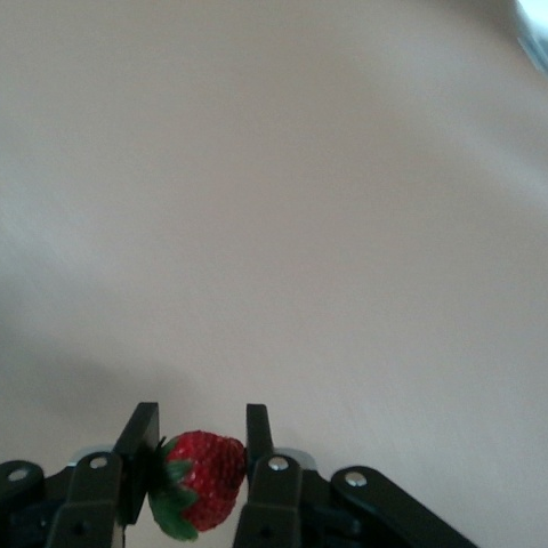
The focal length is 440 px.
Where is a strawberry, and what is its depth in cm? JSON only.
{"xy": [200, 465], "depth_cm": 13.9}
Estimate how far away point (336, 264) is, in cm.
25.4
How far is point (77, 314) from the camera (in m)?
0.240
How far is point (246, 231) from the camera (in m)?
0.255
